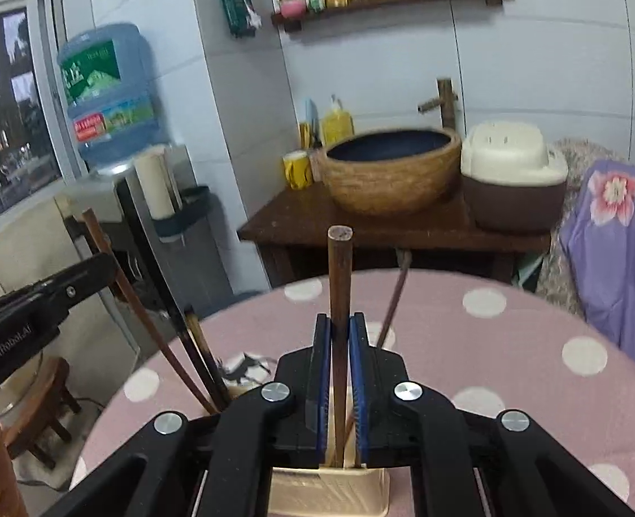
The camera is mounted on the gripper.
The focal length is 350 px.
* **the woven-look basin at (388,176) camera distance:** 724 mm
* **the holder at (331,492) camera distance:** 226 mm
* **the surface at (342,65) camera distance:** 1016 mm
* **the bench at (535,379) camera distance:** 357 mm
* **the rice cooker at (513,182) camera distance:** 554 mm
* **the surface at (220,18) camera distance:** 774 mm
